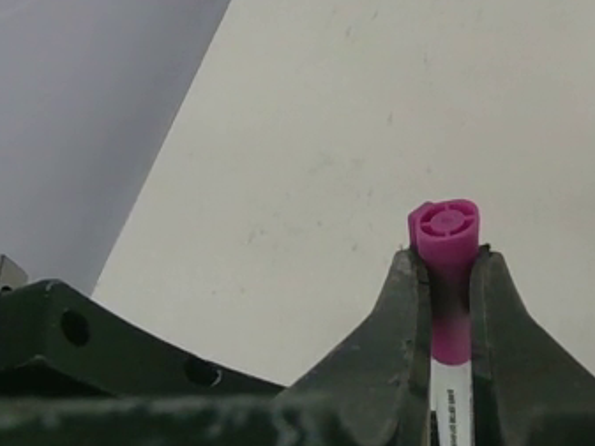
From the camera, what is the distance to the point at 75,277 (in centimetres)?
73.0

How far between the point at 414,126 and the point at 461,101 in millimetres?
35

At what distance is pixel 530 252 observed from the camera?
0.371 m

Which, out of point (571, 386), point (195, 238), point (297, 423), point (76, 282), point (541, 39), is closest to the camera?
point (297, 423)

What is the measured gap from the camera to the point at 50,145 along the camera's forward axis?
27.41 inches

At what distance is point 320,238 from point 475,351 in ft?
1.278

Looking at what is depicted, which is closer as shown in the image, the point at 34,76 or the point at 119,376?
the point at 119,376

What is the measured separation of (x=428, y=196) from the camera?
43.3 centimetres

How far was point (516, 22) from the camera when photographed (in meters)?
0.433

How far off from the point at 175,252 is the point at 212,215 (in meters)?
0.041

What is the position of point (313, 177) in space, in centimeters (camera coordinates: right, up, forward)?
(1.2, 3.0, 51.0)

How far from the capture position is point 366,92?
50.5 cm

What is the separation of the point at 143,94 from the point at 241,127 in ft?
0.602

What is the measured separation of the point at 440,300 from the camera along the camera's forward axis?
0.114 m

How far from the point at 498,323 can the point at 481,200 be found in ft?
1.025

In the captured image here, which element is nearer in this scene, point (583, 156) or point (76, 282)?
point (583, 156)

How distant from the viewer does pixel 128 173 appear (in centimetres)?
74.3

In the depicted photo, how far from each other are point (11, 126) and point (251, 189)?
0.237 m

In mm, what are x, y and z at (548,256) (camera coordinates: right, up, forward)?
(124, -17, 364)

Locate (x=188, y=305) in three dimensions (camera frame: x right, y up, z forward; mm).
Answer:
(-71, -56, 551)

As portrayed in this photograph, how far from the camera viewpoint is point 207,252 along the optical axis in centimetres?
55.9

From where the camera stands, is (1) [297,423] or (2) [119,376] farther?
(2) [119,376]

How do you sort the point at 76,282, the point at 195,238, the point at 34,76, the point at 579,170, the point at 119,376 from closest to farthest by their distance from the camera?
the point at 119,376, the point at 579,170, the point at 195,238, the point at 34,76, the point at 76,282
